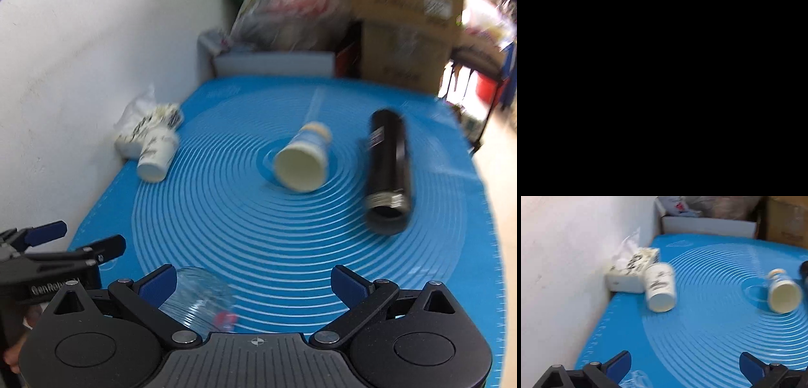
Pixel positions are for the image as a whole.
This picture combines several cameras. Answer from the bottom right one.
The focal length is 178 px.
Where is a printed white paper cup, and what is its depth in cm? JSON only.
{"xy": [660, 289], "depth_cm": 30.9}
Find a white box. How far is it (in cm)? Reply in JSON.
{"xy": [708, 224], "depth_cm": 61.1}
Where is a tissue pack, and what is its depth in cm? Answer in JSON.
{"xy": [631, 272], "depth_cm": 35.3}
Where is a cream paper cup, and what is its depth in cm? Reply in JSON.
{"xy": [783, 296], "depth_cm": 30.6}
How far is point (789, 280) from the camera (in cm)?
30.2
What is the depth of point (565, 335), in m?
0.252
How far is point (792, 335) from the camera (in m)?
0.288
